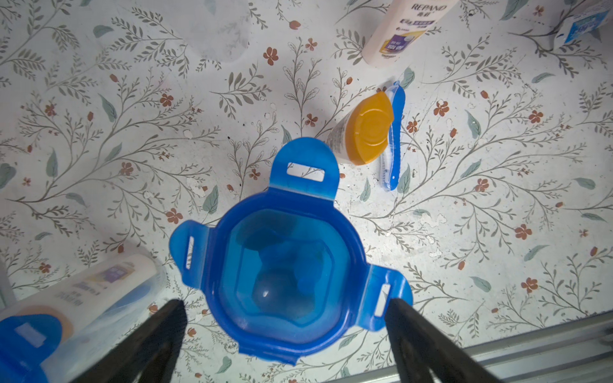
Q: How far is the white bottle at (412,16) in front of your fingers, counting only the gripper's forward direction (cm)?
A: 13.4
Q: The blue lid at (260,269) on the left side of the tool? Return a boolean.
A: True
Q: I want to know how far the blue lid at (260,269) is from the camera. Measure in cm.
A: 10.6
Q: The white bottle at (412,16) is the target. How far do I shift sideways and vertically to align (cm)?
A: 9.0 right; 12.4 up
